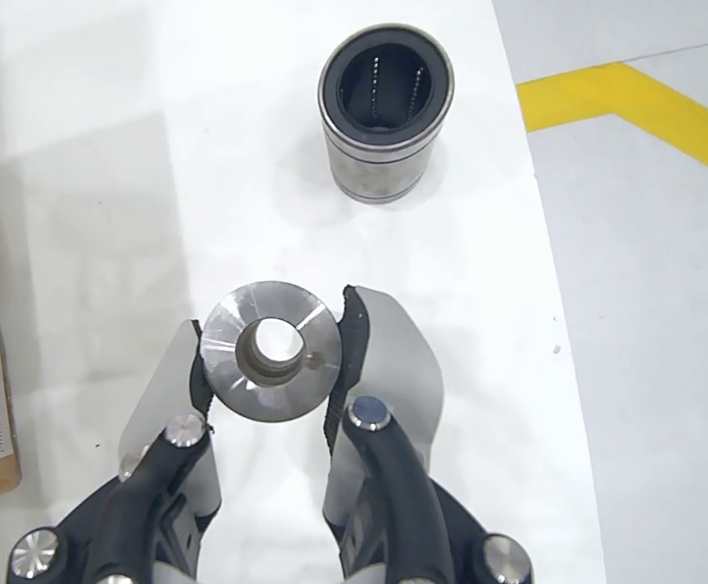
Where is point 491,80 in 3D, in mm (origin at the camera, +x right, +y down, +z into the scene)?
(69, -110, 230)

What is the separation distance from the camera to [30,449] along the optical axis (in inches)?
8.89

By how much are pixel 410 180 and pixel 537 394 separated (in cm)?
12.4

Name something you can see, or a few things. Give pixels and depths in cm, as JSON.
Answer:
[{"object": "linear bearing", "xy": [386, 144], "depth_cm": 16.1}, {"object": "steel bushing", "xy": [305, 320], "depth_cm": 10.6}]

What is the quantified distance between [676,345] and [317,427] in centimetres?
78.6

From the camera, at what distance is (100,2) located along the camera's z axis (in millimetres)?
248

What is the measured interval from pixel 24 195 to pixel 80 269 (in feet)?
0.22

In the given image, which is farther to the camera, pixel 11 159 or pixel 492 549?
pixel 11 159

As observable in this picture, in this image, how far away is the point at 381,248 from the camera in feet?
0.75

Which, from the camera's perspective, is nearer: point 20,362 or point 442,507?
point 442,507

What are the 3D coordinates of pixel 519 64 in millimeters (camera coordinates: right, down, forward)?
(303, -424, 829)

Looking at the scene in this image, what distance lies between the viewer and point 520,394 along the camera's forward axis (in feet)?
0.71

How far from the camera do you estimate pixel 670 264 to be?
775 millimetres

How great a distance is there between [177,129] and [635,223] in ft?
2.65

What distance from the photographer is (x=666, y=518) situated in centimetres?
73.1

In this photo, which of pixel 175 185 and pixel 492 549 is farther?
pixel 175 185

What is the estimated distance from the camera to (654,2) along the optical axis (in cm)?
82.6

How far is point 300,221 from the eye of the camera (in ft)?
0.76
